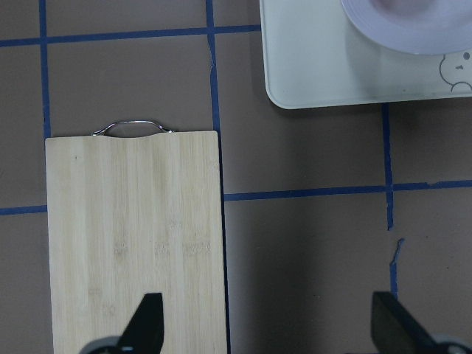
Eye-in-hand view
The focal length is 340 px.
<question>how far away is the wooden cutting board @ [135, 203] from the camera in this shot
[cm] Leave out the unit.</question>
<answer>47.3</answer>
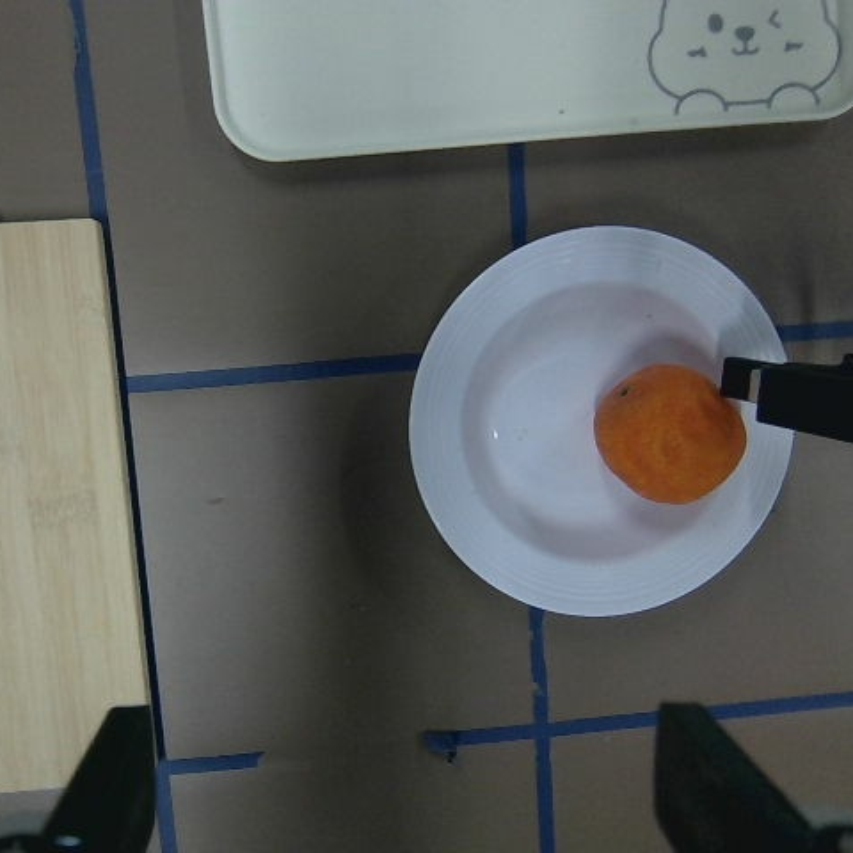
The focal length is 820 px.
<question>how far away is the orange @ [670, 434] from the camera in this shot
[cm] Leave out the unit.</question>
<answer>43.0</answer>
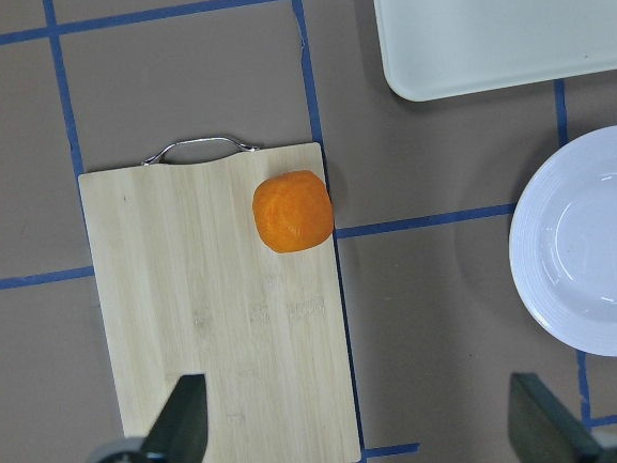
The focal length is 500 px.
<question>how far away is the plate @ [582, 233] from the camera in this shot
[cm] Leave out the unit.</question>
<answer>49.1</answer>
